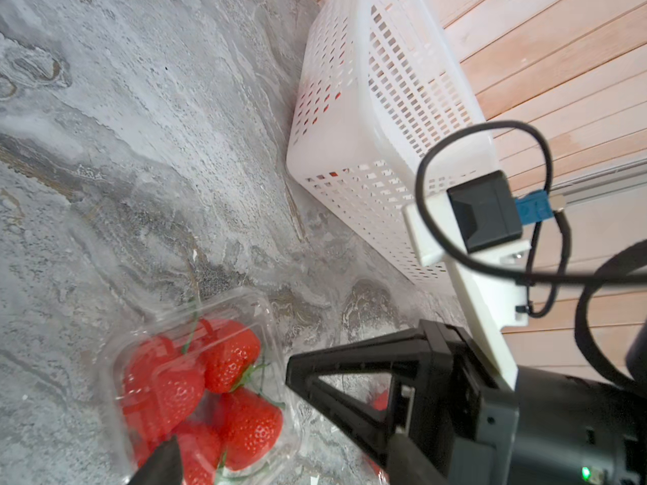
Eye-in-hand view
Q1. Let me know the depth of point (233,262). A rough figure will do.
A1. 23 centimetres.

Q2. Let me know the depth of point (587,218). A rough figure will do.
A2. 76 centimetres.

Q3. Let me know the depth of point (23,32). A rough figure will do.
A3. 16 centimetres.

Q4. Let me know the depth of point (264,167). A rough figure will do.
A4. 28 centimetres.

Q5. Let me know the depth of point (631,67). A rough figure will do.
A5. 57 centimetres.

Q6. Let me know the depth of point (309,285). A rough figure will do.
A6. 29 centimetres.

